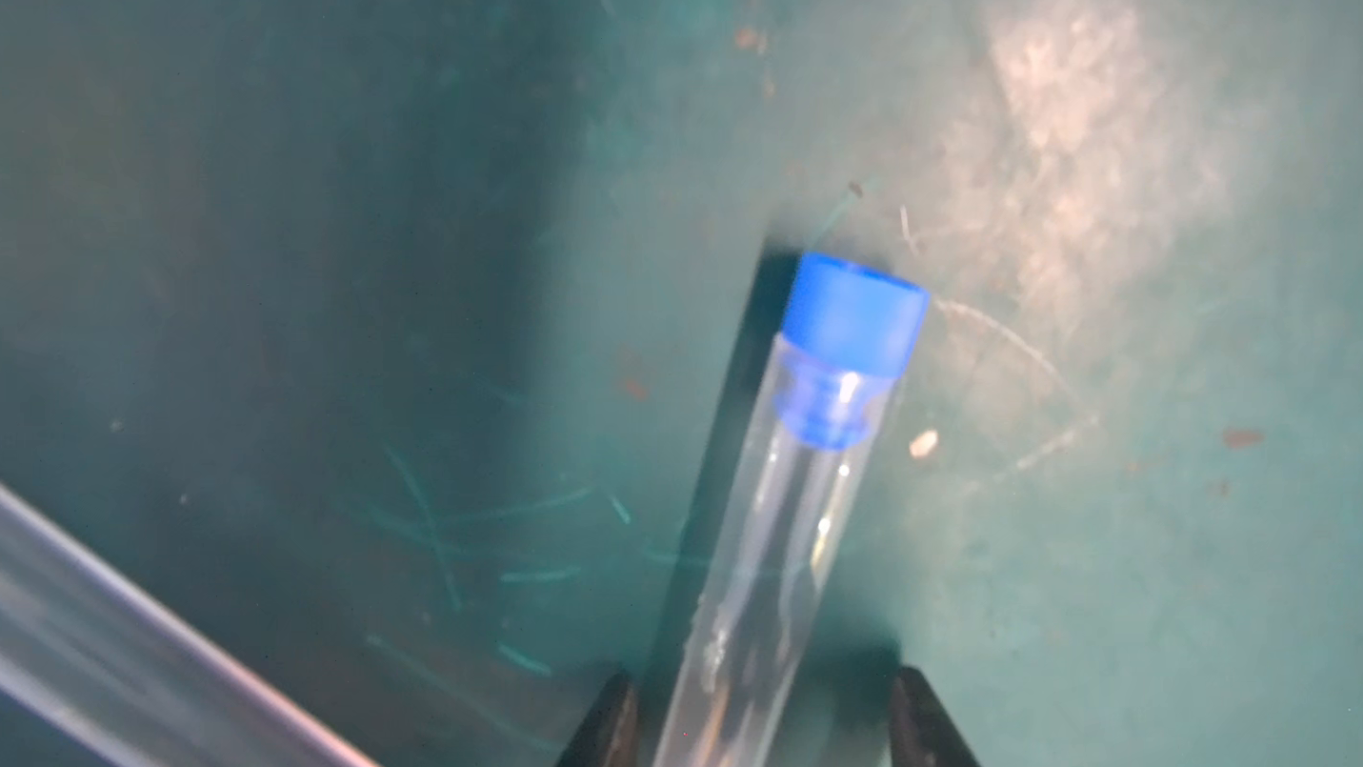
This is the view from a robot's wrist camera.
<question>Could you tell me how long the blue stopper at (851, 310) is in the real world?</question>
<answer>1.7 cm</answer>
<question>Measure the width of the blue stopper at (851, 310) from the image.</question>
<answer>1.2 cm</answer>
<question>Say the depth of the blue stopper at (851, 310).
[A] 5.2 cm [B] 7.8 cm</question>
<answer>[B]</answer>
